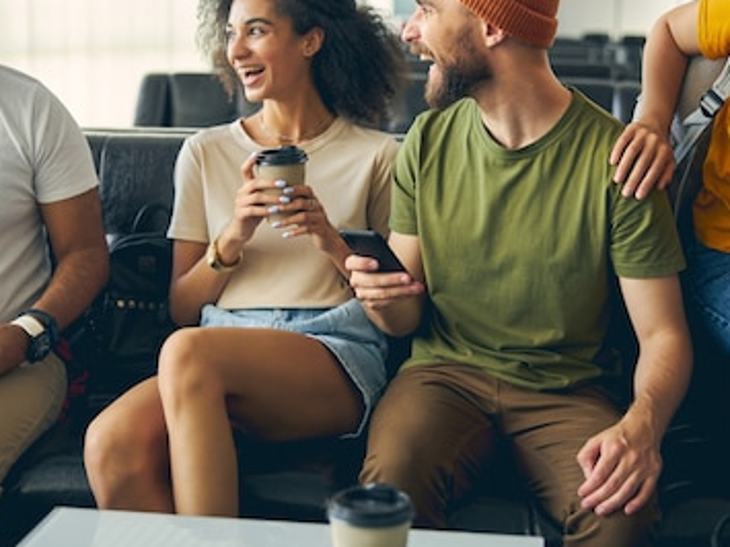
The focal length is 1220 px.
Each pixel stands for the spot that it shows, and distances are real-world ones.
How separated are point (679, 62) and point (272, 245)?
0.76m

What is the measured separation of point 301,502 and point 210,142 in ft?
2.31

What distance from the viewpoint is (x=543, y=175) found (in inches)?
73.8

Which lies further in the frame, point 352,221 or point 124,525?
point 352,221

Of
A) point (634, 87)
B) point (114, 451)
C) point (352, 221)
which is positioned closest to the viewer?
point (114, 451)

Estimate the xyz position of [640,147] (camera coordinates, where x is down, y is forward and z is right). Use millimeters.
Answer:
(-188, 1813, 411)

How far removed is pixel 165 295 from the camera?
7.53 feet

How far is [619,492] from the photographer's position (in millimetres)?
1633

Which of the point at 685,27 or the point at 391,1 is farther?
the point at 391,1

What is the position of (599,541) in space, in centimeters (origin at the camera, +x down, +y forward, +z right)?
(36, 165, 32)

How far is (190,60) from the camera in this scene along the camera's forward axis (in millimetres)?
9334

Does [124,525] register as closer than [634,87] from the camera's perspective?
Yes

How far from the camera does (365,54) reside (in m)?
2.28

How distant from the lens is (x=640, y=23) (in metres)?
18.1

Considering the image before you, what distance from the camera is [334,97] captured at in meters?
2.26

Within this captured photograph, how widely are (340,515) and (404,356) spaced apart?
3.28 ft

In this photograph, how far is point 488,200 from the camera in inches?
74.8

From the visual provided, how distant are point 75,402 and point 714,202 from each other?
116 cm

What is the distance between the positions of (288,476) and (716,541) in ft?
2.05

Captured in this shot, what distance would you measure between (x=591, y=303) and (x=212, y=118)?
7.62ft

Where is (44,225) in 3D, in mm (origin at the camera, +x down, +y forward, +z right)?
(-89, 2253, -589)

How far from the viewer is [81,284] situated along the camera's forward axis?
215 cm

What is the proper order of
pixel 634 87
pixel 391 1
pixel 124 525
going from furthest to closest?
1. pixel 391 1
2. pixel 634 87
3. pixel 124 525
